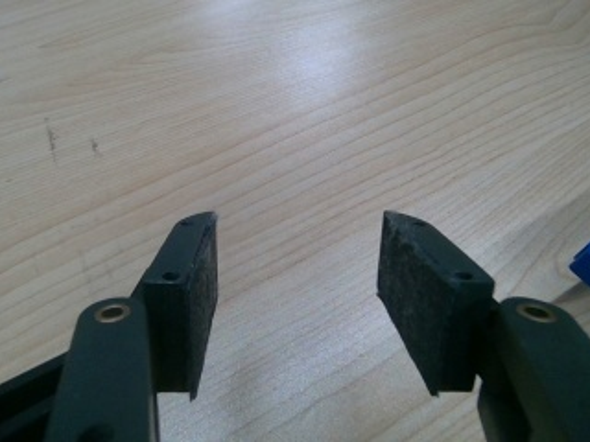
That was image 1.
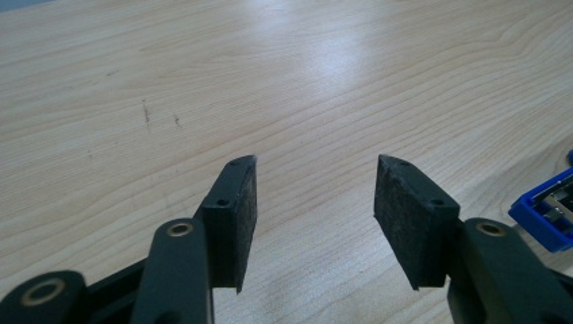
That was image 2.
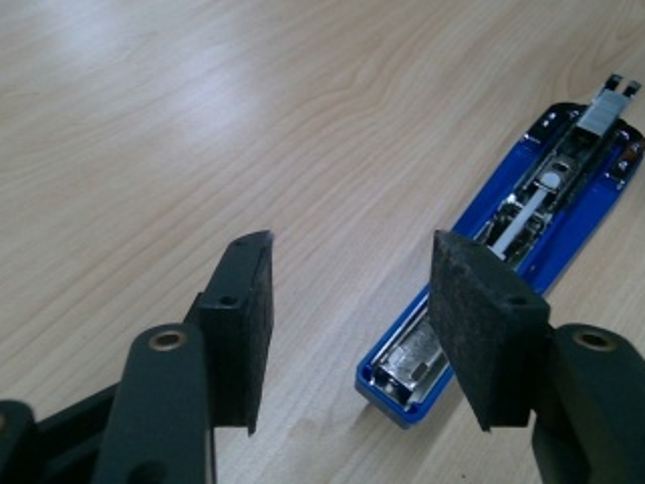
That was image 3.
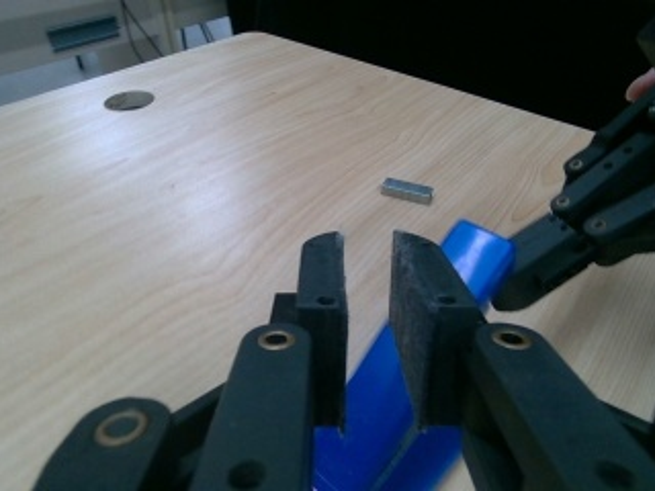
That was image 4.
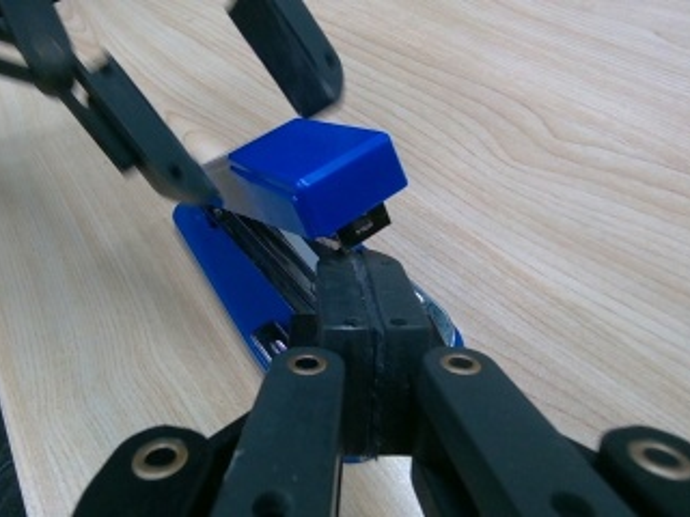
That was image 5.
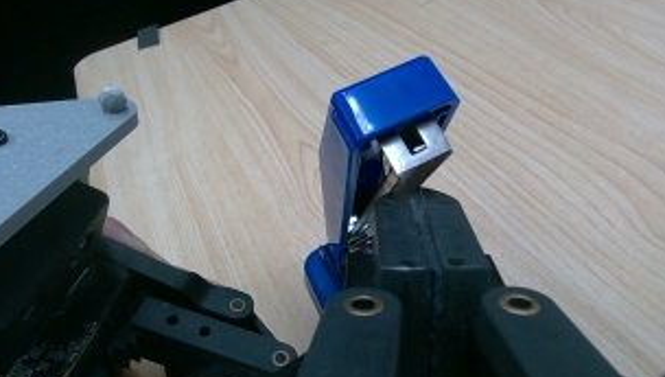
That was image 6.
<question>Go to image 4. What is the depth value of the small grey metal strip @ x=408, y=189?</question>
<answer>It's roughly 12.8 inches from the lens.</answer>
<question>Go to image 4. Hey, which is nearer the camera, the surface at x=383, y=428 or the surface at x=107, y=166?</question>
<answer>The surface at x=383, y=428.</answer>
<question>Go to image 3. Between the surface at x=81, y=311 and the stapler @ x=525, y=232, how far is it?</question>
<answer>Around 7.6 inches, point to point.</answer>
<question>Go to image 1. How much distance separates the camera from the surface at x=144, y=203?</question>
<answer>7.2 inches or so.</answer>
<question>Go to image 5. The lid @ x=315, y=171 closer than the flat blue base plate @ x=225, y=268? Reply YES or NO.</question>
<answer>YES</answer>
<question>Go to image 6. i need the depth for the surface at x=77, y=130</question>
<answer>Depth: 4.1 inches.</answer>
